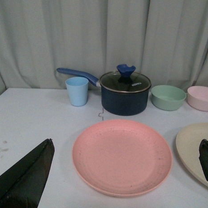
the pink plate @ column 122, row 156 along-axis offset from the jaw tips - 23 cm
